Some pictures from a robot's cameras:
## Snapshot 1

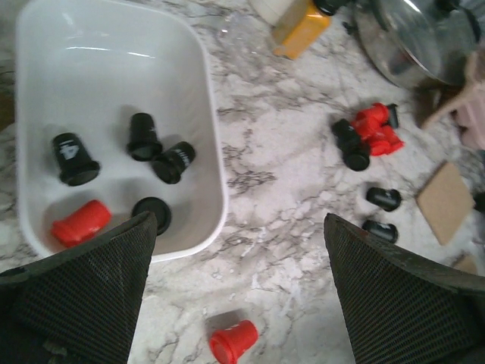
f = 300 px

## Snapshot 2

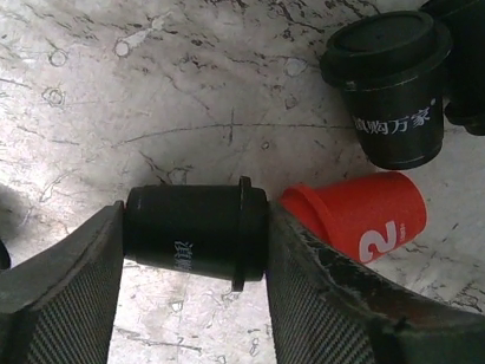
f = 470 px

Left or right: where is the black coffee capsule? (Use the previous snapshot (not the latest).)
Left
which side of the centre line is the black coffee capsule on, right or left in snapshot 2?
Right
